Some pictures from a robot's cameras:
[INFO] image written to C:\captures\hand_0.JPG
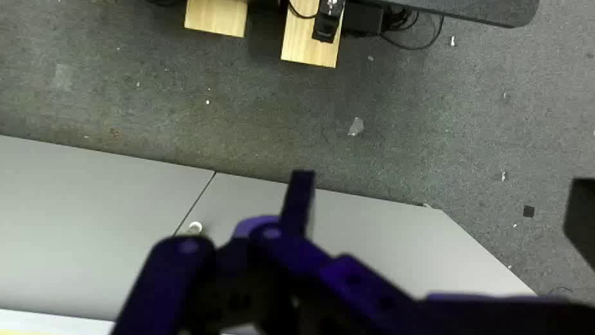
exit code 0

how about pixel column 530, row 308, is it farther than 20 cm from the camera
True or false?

False.

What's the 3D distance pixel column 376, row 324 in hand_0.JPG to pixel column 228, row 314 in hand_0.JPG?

About 4.9 cm apart.

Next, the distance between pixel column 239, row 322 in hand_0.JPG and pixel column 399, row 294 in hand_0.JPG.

It's about 4.9 cm.

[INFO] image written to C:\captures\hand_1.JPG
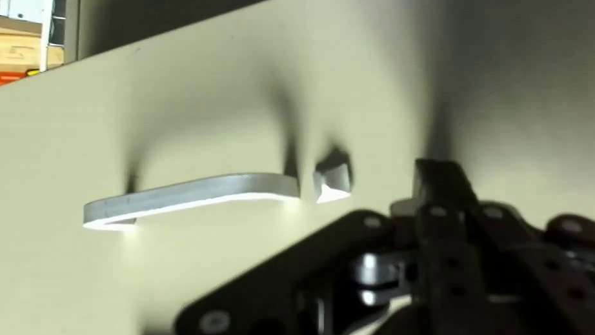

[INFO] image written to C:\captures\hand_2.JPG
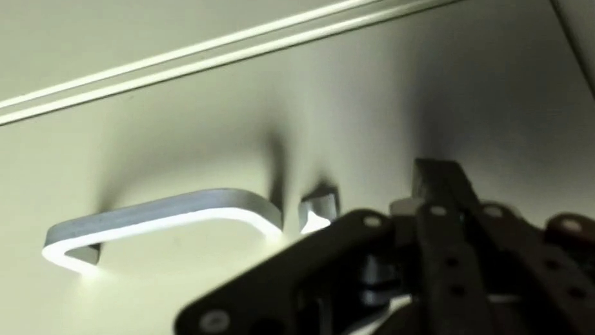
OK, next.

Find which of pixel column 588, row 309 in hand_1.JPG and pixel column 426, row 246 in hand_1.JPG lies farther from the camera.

Pixel column 426, row 246 in hand_1.JPG is deeper.

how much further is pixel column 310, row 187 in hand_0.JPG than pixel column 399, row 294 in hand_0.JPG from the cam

That's about 5.7 cm.

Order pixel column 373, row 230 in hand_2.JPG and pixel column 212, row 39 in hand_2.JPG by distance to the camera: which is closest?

pixel column 373, row 230 in hand_2.JPG

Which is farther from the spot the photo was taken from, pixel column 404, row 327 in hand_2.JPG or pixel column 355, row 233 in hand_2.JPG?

Pixel column 355, row 233 in hand_2.JPG sits farther back.

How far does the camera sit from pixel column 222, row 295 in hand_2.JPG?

About 9.6 cm from the camera.

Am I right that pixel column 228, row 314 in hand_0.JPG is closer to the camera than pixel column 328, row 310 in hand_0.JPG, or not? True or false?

False.

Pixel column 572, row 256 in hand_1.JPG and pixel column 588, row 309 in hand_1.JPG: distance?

roughly 2.7 cm

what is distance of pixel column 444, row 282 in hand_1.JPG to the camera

About 8.9 cm from the camera.

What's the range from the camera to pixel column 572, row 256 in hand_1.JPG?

Depth: 10.4 cm.

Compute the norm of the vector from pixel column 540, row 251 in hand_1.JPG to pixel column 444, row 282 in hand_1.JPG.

It comes to 2.6 cm.

